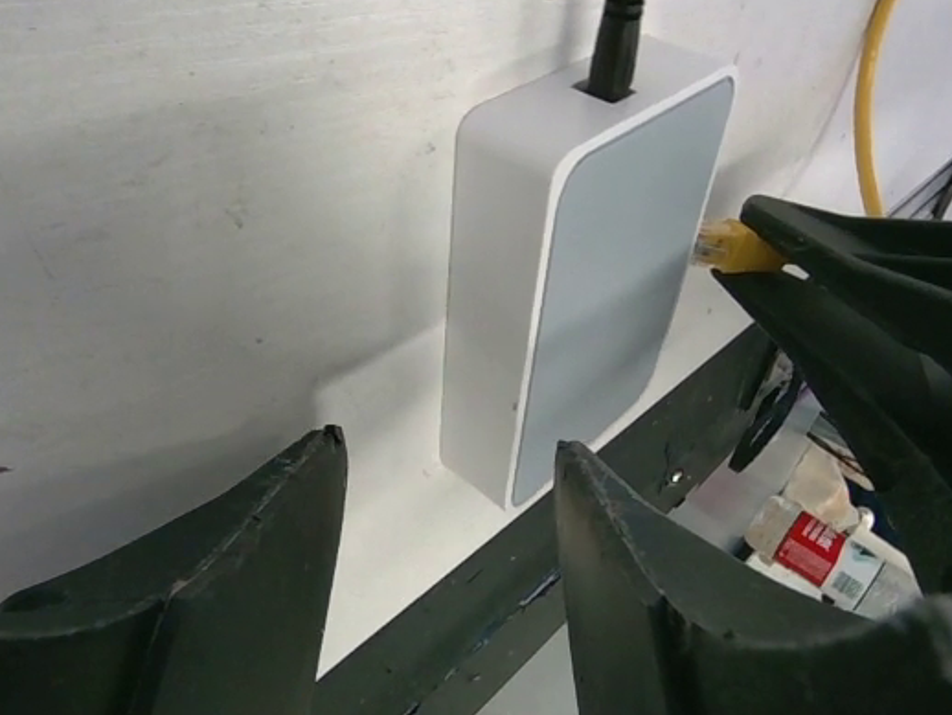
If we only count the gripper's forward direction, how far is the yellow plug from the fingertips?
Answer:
~3.2 inches
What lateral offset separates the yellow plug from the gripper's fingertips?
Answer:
right: 2.9 inches
